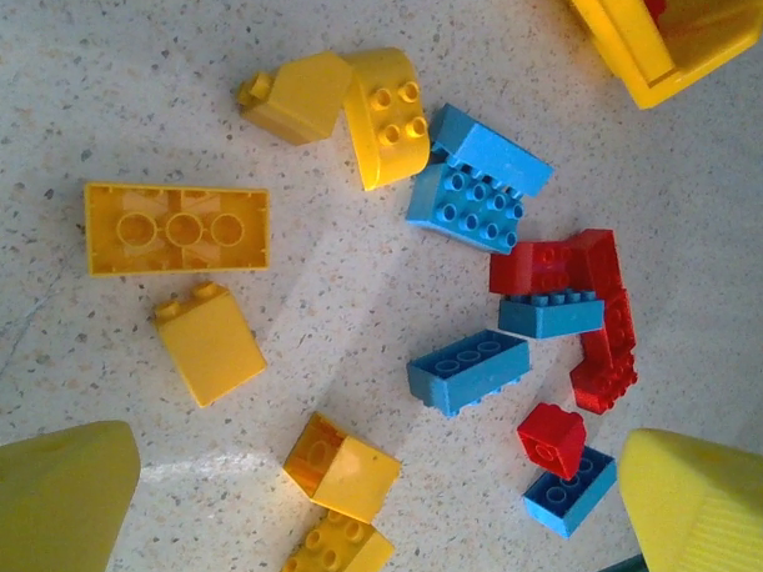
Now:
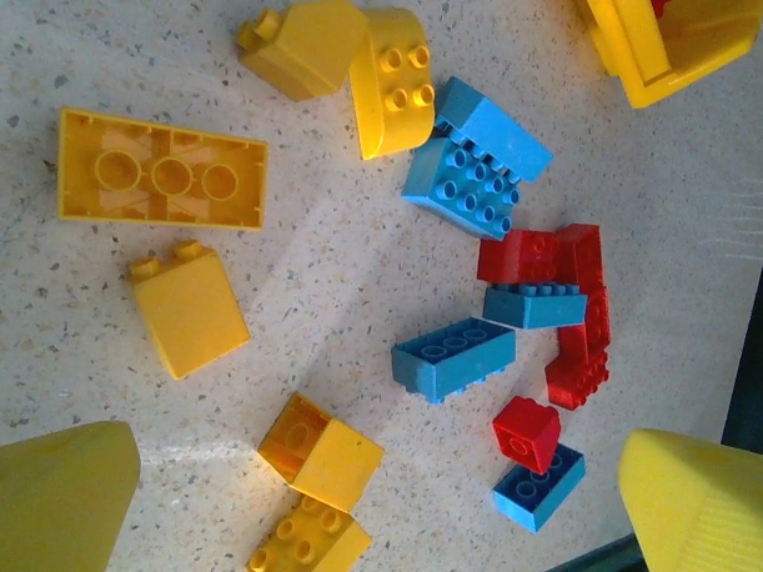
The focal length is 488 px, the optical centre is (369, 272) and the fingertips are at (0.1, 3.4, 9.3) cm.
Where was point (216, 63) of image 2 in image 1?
[220, 120]
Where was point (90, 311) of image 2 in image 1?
[124, 351]
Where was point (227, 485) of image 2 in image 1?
[257, 499]
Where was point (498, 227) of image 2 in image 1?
[504, 243]
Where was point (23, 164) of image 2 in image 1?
[59, 229]
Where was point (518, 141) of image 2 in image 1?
[516, 159]
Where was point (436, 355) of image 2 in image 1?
[449, 370]
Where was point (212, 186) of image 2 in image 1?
[221, 234]
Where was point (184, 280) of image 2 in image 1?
[202, 318]
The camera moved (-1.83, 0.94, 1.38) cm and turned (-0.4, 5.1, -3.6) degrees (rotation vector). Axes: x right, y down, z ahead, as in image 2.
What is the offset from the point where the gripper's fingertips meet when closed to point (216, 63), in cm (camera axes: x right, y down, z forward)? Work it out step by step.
In image 1: (220, 120)
Lens distortion: small
Without the rotation = (220, 120) rotated by (0.4, -5.1, 3.6) degrees = (181, 101)
Disparity in y = 101 − 63 = 38 px
Pixels from centre = 101 − 272 = -171 px
Depth = (focal length × move down − pixels from centre × move ahead) / disparity = (488 × 0.94 − (-171) × 1.38) / 38 = (458.72 − (-235.98)) / 38 = 694.7 / 38 = 18.3 cm
Right of the camera = (x − centre x) × depth / focal length = (216 − 369) × 18.3 / 488 = -5.7 cm
Down from the camera = (y − centre y) × depth / focal length = (63 − 272) × 18.3 / 488 = -7.8 cm
From the fingertips = (right, down, depth) − fingertips = (-5.7, -7.8, 18.3) − (0.1, 3.4, 9.3) = (-5.8, -11.2, 9.0) cm
Would the fingertips close on that exact spot? no
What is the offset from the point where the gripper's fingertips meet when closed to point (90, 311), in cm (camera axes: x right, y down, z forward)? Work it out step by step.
In image 1: (124, 351)
Lens distortion: small
Without the rotation = (124, 351) rotated by (0.4, -5.1, 3.6) degrees = (63, 334)
Disparity in x = 63 − 90 = -27 px
Pixels from centre = 63 − 369 = -306 px
Depth = (focal length × move right − pixels from centre × move ahead) / disparity = (488 × (-1.83) − (-306) × 1.38) / (-27) = (-893.04 − (-422.28)) / (-27) = -470.76 / (-27) = 17.4 cm
Right of the camera ≈ -10.1 cm
Down from the camera ≈ 1.4 cm
From the fingertips = (right, down, depth) − fingertips = (-10.1, 1.4, 17.4) − (0.1, 3.4, 9.3) = (-10.2, -2.0, 8.1) cm
Would the fingertips close on that exact spot? no
